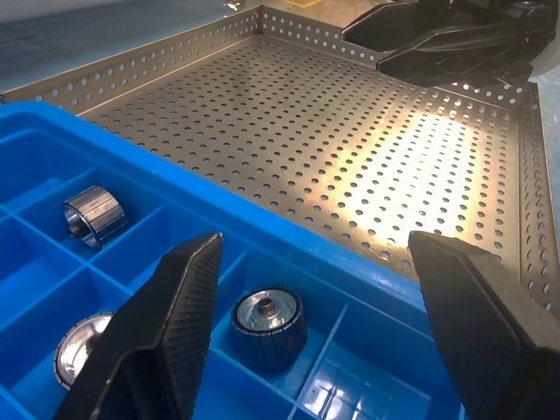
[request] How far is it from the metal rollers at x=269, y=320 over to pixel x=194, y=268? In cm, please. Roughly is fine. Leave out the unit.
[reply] 9
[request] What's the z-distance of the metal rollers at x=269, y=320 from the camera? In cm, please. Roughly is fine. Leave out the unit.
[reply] 16
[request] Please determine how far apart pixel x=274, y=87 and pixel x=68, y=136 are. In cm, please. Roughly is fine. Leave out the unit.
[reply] 27
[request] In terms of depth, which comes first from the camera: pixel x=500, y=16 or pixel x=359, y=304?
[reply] pixel x=359, y=304
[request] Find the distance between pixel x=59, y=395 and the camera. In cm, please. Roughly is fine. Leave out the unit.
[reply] 15
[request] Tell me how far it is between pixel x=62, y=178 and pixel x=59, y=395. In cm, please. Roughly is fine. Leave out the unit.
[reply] 15
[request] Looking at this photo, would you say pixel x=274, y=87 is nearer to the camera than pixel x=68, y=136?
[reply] no
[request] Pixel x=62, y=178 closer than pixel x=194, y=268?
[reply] no
